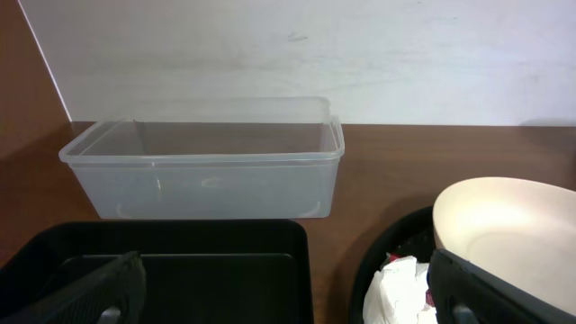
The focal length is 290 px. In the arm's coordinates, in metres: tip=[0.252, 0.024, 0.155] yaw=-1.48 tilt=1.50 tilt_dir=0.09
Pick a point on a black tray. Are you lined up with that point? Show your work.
Black tray: pixel (227, 266)
Where the gripper would land if it went straight down: below the image
Gap right in the image ~ -0.064 m
Gap up in the image ~ 0.138 m
Image right, in the arm's axes = (cos(yaw), sin(yaw)) = (cos(-1.48), sin(-1.48)) = (0.091, -0.996)
Image up, in the arm's axes = (-sin(yaw), cos(yaw)) = (0.996, 0.091)
Move = gap right * image right + gap up * image up = -0.064 * (0.091, -0.996) + 0.138 * (0.996, 0.091) = (0.132, 0.076) m
Target = tip + move = (0.252, 0.024) + (0.132, 0.076) = (0.384, 0.100) m
Length of the move = sqrt(0.132**2 + 0.076**2) = 0.152 m
Lined up (within 0.02 m)? 0.152 >= 0.02, so no
